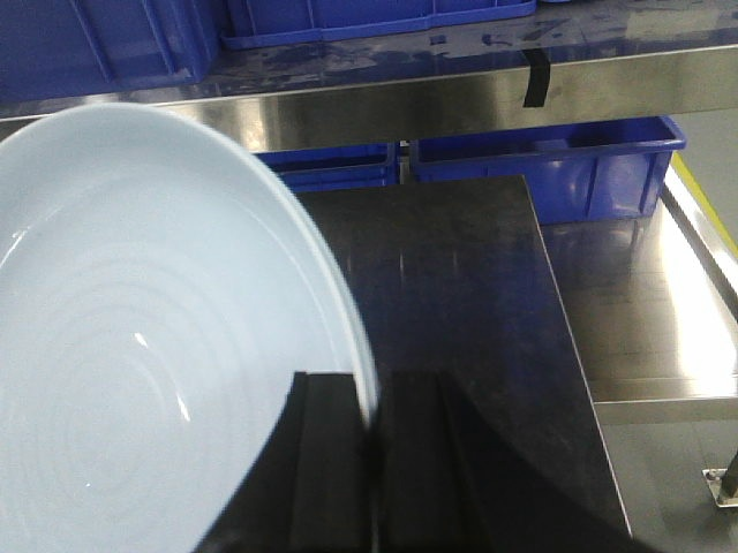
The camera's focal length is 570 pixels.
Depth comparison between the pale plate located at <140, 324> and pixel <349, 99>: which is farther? Pixel <349, 99>
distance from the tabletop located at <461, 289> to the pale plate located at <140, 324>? 30 cm
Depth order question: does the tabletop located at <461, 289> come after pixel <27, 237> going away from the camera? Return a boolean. True
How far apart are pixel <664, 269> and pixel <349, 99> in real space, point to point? 74 cm
